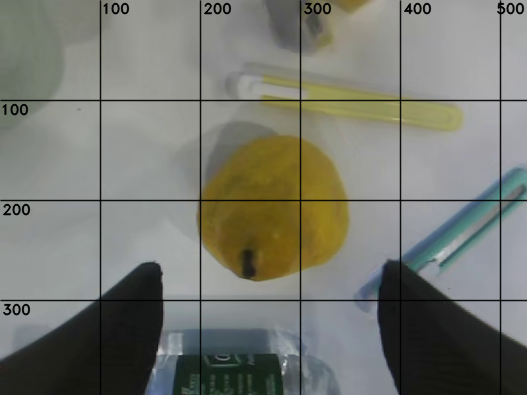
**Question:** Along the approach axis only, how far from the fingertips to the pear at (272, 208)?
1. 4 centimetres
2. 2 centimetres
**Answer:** 1

